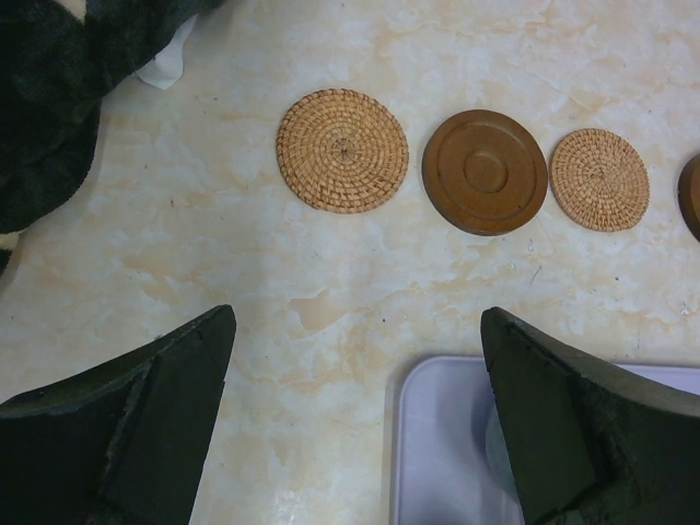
Input: Seen through the back of a slide of this image, which side holds the brown disc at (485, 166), right or left?
Output: Left
Input: Which of left or right would make the claim 'the brown disc isn't on the gripper's ___' the truth, judging by the camera view?
Output: Left
